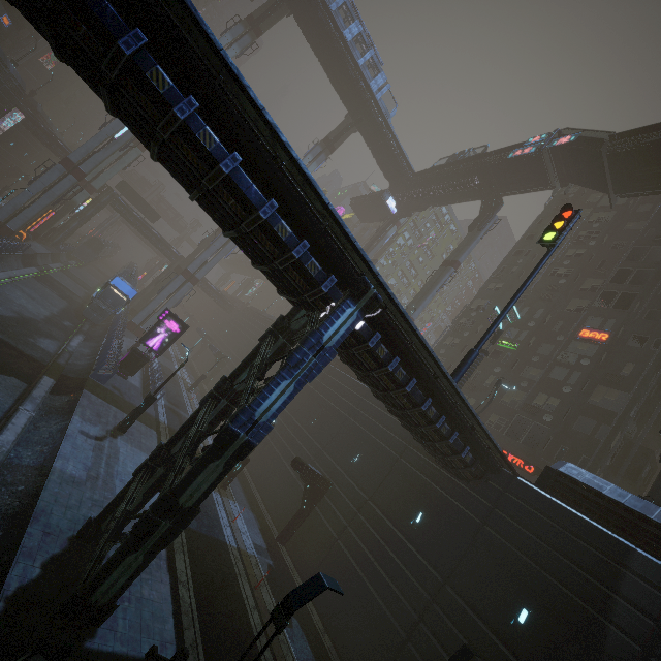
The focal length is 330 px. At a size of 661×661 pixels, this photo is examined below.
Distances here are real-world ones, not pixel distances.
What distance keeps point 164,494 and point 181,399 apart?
25465 mm

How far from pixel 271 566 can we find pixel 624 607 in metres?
15.3

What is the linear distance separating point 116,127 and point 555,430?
51.1 meters

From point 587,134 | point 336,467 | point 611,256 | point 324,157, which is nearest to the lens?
point 336,467

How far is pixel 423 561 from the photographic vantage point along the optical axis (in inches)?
637

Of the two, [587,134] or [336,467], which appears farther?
[587,134]

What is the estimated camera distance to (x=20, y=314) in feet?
78.9

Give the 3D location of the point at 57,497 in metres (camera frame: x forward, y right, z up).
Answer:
(11.26, -9.31, -5.68)

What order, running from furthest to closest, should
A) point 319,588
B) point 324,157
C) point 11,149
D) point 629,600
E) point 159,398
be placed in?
point 11,149 > point 324,157 > point 159,398 > point 629,600 > point 319,588

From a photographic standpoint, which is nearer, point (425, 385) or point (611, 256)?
point (425, 385)

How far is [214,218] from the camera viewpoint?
9.84m

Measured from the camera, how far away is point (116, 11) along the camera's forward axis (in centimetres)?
644

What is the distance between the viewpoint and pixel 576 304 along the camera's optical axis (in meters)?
33.7

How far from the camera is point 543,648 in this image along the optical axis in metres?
12.1

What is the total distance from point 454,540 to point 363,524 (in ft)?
17.5

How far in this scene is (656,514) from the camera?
1312 cm

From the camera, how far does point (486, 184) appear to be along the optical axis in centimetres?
4000

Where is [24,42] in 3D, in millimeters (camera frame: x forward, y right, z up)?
(52656, -48789, 45827)

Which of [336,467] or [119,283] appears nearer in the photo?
[336,467]

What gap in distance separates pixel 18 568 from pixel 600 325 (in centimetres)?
3834

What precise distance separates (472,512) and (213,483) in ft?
43.6

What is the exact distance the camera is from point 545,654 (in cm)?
1202

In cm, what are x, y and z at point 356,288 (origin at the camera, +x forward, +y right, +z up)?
(1040, 83, 132)
